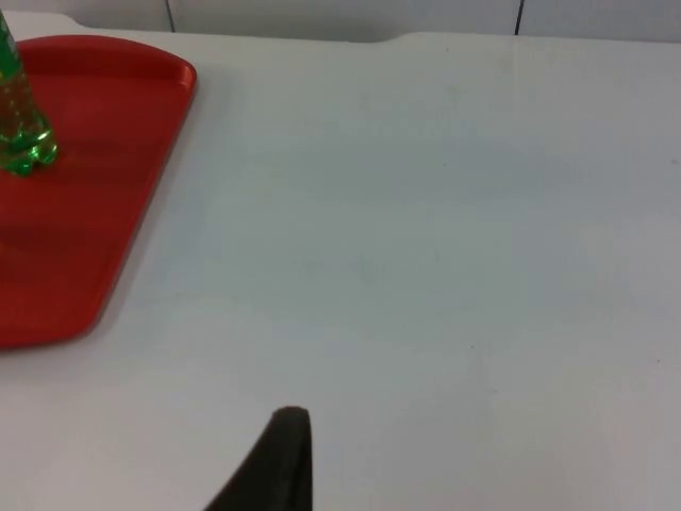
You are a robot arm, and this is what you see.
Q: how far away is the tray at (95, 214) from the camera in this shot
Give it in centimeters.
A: 55.2 centimeters.
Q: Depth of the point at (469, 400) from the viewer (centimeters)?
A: 43.0 centimeters.
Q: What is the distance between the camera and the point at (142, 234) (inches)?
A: 21.2 inches.
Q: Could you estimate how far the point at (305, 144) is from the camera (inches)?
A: 24.0 inches.
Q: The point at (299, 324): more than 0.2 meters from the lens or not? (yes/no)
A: Yes.
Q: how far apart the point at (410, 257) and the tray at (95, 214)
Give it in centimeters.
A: 26.8 centimeters.
